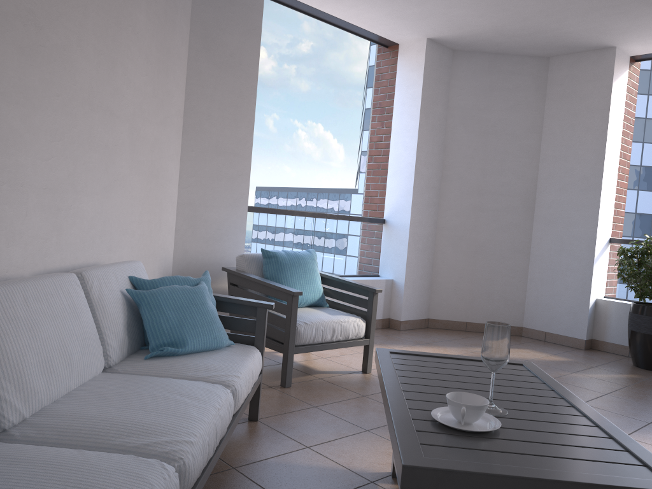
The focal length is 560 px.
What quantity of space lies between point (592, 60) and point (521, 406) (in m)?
4.70

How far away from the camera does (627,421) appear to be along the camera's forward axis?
3.34 metres

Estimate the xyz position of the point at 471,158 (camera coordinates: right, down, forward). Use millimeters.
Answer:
(1513, -897, 5871)

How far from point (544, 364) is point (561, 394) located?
283 cm

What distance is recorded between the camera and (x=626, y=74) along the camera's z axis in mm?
5540

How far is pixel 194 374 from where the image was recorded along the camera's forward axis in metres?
2.19

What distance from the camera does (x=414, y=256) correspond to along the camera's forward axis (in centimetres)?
571

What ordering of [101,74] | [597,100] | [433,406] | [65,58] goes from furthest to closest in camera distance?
[597,100], [101,74], [65,58], [433,406]

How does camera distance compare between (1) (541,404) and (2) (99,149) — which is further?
(2) (99,149)

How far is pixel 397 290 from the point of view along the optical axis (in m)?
5.69

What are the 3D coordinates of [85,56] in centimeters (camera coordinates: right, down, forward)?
(-103, -80, 241)

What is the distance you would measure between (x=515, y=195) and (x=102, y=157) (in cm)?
440

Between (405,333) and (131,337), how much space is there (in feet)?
11.8

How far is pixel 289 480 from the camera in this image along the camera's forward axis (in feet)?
7.32

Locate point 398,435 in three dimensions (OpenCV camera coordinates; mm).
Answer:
(197, 514, 1523)

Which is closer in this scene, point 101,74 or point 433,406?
point 433,406

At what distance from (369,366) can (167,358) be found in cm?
192

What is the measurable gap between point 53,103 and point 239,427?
166 centimetres

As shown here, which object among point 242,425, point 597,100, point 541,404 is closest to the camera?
point 541,404

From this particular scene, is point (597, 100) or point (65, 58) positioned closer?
point (65, 58)

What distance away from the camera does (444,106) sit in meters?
5.81

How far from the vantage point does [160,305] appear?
2.42 meters

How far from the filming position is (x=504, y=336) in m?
1.77
